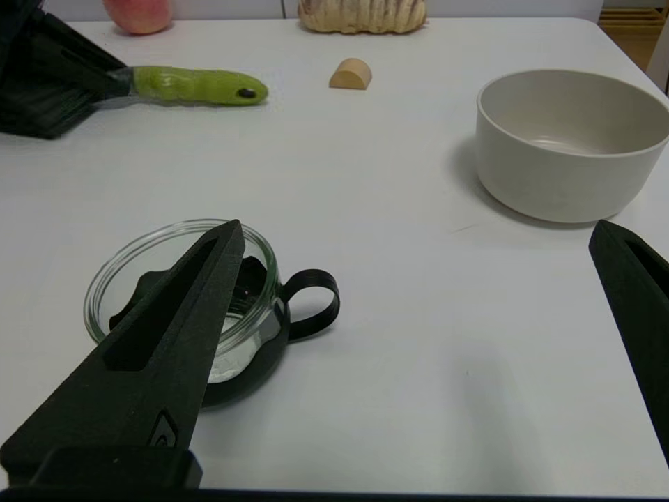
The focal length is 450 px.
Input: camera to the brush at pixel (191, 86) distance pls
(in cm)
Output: About 43.2 centimetres.
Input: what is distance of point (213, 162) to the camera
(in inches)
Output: About 14.7 inches.
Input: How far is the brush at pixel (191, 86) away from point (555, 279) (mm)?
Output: About 360 millimetres.
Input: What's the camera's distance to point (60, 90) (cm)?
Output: About 42.6 centimetres.
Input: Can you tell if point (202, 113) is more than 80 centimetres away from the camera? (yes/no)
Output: No.
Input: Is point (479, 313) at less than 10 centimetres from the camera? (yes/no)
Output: No.
